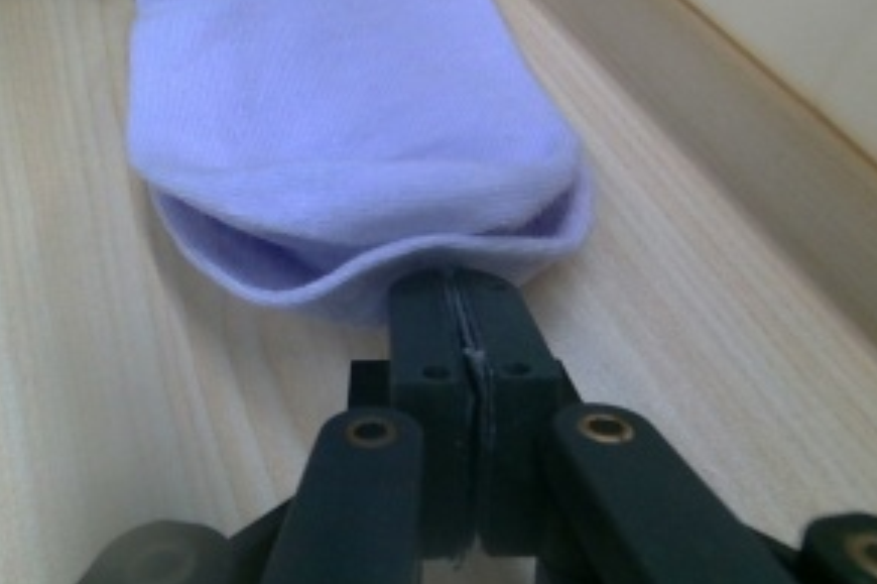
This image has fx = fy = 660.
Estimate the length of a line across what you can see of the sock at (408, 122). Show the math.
Physical size ≈ 8.1 cm
Endpoints: (131, 122), (564, 122)
Size in the image = 564 - 131 = 433 px
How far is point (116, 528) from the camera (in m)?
0.10
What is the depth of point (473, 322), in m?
0.08
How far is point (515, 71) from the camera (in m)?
0.13
